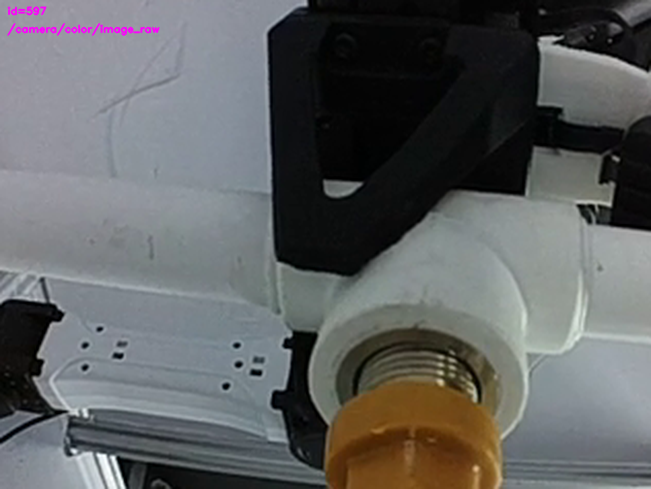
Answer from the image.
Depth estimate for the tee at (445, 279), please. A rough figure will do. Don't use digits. Twelve centimetres.
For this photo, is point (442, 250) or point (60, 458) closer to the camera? Point (442, 250).
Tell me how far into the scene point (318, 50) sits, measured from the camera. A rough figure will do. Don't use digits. Sixteen centimetres.
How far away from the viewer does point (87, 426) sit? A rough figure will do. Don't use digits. Eighty-two centimetres.
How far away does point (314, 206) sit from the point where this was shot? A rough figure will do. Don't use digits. Thirteen centimetres.
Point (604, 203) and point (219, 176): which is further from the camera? Point (219, 176).
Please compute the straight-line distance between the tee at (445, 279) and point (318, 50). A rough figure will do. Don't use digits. Seven centimetres.
